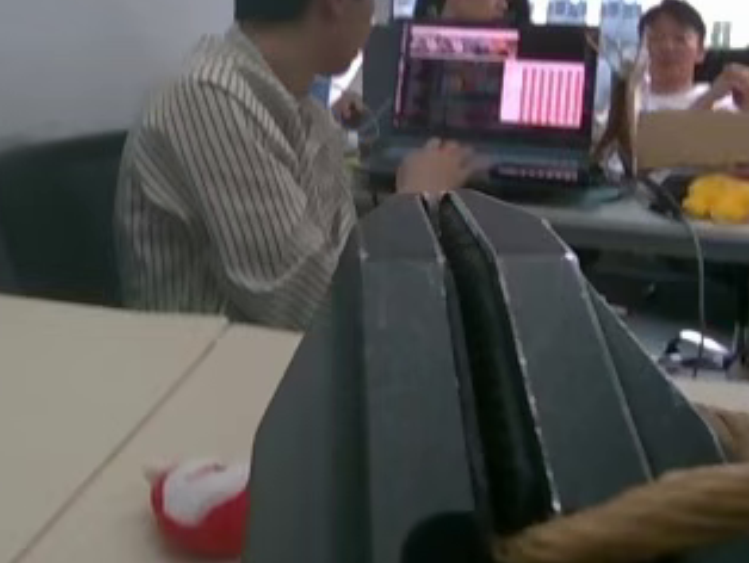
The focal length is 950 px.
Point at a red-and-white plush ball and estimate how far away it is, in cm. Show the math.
Pixel: (196, 495)
Edge pixels: (197, 461), (197, 554)
Apparent size = 554 − 461 = 93 px
Physical size ≈ 4.2 cm
Distance from the camera = focal length × physical size / apparent size = 950 × 4.2 / 93 = 42.9 cm
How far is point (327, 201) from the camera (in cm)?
104.1
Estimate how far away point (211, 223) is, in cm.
92.1
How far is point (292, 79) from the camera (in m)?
1.055
